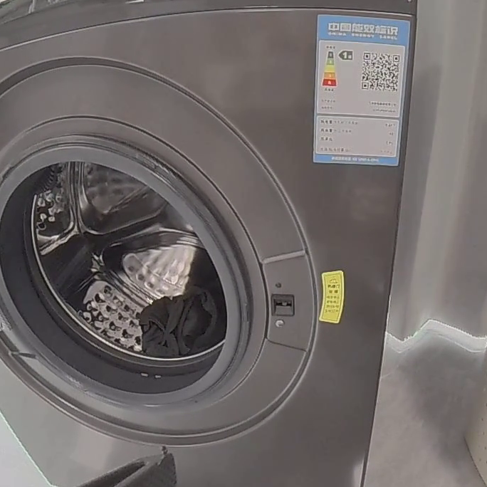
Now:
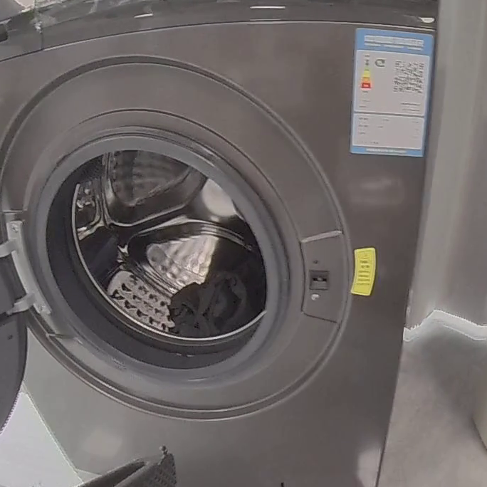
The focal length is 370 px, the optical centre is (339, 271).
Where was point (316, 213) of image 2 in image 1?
[277, 230]
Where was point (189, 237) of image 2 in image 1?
[167, 245]
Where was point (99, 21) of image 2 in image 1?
[39, 20]
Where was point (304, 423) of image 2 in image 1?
[276, 452]
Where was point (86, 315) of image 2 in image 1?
[46, 333]
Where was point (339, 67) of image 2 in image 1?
[299, 63]
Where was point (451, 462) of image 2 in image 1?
[440, 485]
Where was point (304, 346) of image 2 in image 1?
[271, 374]
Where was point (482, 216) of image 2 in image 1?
[479, 223]
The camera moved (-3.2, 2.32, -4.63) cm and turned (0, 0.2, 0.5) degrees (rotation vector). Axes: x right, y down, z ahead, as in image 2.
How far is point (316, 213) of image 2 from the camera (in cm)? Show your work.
In image 1: (277, 230)
Lens distortion: small
With the camera's turn undone = (277, 230) rotated by (0, -0.2, -0.5) degrees = (275, 231)
Disparity in x = 275 - 316 = -41 px
Pixels from centre = 275 - 339 = -64 px
Depth = (focal length * move right - pixels from centre * move ahead) / disparity = (370 * (-3.2) - (-64) * (-4.63)) / (-41) = (-1184 - 296.32) / (-41) = -1480.32 / (-41) = 36.1 cm
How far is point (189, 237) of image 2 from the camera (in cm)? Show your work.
In image 1: (167, 245)
Lens distortion: too large to triangulate
Depth by eye: about 69.2 cm
